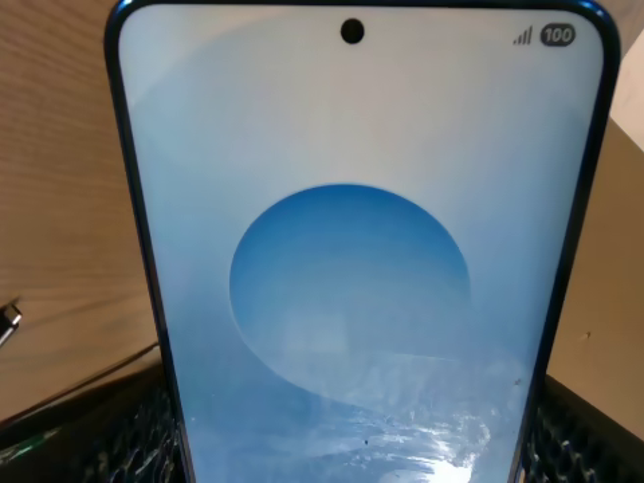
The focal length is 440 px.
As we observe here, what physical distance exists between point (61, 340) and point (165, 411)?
0.260 metres

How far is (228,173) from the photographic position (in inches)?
2.79

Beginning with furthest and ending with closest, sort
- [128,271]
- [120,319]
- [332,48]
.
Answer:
[120,319]
[128,271]
[332,48]

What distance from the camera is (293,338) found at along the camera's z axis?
0.082 metres

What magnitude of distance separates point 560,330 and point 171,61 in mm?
926

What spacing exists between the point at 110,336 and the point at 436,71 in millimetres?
359

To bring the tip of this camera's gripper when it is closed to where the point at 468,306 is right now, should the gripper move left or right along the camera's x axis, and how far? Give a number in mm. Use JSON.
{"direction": "right", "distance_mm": 20}

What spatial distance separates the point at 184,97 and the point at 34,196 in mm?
141

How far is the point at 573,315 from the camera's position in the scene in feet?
2.667

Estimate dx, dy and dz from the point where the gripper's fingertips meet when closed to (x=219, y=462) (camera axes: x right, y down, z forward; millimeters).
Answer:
(-29, 14, 1)

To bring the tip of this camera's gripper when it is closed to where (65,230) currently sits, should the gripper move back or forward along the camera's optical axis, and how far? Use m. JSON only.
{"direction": "forward", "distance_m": 0.110}

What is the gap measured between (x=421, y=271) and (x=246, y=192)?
32 mm

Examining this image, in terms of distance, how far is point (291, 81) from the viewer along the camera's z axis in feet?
0.212

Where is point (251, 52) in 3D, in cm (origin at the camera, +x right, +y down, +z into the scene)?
(-1.0, -2.7, 6.4)

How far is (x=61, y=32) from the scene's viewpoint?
127 millimetres

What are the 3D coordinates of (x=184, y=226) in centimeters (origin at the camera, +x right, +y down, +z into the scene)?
(-2.3, -0.3, 7.5)

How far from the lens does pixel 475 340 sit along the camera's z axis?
0.257 ft

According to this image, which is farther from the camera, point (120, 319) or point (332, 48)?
point (120, 319)

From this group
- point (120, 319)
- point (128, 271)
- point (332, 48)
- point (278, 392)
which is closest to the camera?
point (332, 48)

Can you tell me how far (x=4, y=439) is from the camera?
39.0 centimetres

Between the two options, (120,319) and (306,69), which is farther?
(120,319)

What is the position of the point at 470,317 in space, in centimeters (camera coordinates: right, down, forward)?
(2.7, 1.4, 7.7)

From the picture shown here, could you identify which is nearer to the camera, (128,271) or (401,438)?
(401,438)

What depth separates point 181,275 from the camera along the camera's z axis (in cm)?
7.9

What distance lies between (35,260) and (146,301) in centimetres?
13.0

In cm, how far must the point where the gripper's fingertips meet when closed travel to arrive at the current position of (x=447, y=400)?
2.1

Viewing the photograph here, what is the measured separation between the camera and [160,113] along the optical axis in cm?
6.8
